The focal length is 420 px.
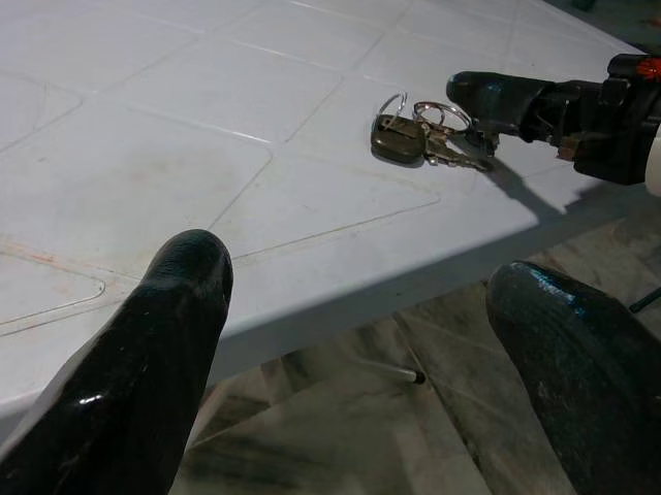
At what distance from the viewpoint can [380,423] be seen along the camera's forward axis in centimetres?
87.2

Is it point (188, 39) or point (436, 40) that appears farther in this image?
point (436, 40)

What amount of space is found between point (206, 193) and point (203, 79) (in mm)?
112

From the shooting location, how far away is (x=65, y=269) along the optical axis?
165 mm

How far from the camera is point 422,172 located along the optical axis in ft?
0.808

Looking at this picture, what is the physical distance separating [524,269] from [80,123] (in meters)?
0.237

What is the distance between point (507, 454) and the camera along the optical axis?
877 millimetres

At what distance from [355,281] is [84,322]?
0.352ft

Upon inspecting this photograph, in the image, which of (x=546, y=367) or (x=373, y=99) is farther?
(x=373, y=99)

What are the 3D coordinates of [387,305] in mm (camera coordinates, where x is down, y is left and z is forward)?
(28, -26, 206)

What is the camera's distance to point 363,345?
37.90 inches

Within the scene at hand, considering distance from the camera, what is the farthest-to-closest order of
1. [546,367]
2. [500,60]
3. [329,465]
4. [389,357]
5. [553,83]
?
[389,357], [329,465], [500,60], [553,83], [546,367]

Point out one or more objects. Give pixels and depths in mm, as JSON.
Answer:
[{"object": "keys", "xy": [413, 133], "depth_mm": 254}]

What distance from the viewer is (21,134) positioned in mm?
212

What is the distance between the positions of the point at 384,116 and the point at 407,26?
0.198 m

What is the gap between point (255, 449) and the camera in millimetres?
822

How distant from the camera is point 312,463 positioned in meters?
0.820

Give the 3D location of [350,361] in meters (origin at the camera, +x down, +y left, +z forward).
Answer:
(0.253, -0.034, 0.936)
